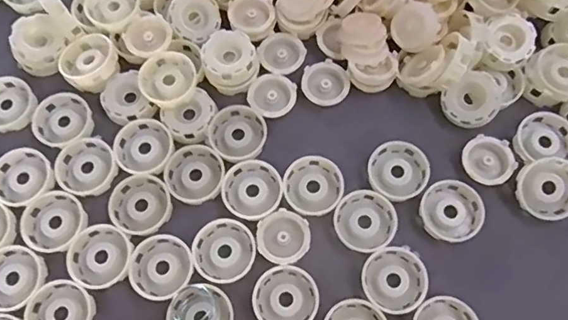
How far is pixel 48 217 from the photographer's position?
0.514 metres

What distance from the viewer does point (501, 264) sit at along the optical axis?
50.1cm

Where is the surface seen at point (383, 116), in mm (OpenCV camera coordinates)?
(108, -47, 540)

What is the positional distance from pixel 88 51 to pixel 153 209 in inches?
7.64

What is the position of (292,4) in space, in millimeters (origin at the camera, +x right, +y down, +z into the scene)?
(10, -173, 553)

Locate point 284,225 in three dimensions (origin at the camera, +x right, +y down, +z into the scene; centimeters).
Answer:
(0.0, 6.6, 50.5)

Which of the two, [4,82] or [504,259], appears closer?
[504,259]

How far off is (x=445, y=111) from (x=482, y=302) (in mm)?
198

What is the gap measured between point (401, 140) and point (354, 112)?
6.0cm

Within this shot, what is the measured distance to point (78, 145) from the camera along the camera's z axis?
0.536 meters

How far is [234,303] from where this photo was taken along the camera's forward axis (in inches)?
18.97

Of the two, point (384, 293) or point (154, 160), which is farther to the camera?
point (154, 160)

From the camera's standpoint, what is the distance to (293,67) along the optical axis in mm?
564

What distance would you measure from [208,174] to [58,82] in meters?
0.208

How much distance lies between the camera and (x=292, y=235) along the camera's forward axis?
1.654 feet

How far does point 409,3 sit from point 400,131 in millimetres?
139

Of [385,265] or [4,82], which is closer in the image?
[385,265]

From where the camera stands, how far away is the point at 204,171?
525mm

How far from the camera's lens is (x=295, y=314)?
1.554 ft

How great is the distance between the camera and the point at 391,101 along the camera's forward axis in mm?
547

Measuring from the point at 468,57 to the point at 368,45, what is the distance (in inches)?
4.04
